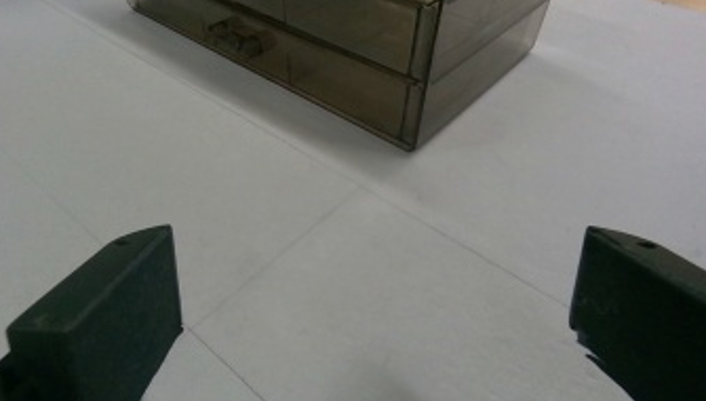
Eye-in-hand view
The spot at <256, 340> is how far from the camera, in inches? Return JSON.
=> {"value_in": 5.8}
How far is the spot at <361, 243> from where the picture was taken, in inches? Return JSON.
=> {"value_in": 7.0}
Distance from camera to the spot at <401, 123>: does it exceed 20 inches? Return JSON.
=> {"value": false}
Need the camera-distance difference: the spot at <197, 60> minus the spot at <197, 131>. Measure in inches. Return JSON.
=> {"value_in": 1.9}
